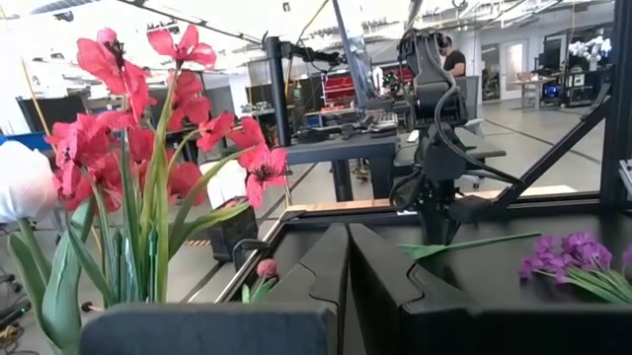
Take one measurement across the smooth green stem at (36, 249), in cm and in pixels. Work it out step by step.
Actual span ≈ 3.8 cm
Edge pixels: (22, 218), (49, 277)
Apparent span = √((49 − 22)² + (277 − 218)²) = 65 px
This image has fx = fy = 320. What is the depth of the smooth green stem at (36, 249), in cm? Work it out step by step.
Distance from the camera = focal length × actual span / apparent span = 320 × 3.8 / 65 = 18.7 cm
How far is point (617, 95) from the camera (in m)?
0.603
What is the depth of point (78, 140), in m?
0.159
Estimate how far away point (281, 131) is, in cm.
120.4
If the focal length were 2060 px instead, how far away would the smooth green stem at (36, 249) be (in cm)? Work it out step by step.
Distance from the camera = focal length × actual span / apparent span = 2060 × 3.8 / 65 = 120.4 cm
